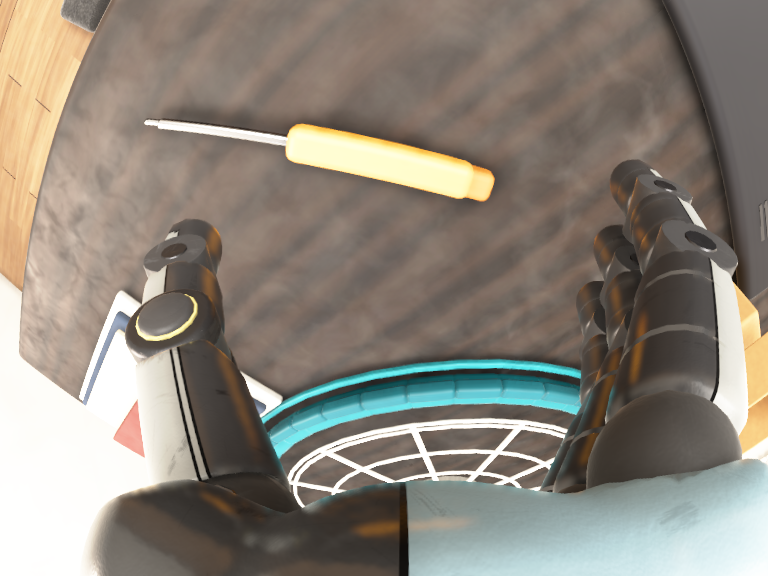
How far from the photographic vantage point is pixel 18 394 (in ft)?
3.738

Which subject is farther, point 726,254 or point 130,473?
point 130,473

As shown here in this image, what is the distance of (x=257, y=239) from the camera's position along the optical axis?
31.3 cm

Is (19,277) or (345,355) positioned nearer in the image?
(345,355)

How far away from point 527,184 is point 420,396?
0.729 ft

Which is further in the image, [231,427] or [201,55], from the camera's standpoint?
[201,55]

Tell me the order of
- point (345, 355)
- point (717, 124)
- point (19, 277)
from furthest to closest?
1. point (19, 277)
2. point (345, 355)
3. point (717, 124)

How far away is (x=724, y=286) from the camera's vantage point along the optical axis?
0.062 meters

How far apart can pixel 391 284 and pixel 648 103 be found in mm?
257

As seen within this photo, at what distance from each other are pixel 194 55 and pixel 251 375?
0.328 meters

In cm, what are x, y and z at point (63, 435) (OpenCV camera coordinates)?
(-137.6, 63.3, 122.2)

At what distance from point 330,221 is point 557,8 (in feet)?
0.749

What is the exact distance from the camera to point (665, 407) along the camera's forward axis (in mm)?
42

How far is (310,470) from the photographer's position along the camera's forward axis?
55.5 cm

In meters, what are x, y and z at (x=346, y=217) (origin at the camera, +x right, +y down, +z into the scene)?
(-0.029, -0.054, 0.299)

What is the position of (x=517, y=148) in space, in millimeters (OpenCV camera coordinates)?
(95, -99, 259)

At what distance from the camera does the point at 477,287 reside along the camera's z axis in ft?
1.096

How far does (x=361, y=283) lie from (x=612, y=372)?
0.260 m

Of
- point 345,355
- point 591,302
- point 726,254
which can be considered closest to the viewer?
point 726,254

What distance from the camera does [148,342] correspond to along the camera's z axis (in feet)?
0.299

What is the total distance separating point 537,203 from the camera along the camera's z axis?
284 millimetres

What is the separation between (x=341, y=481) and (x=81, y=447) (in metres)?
1.510

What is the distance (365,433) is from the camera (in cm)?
43.2
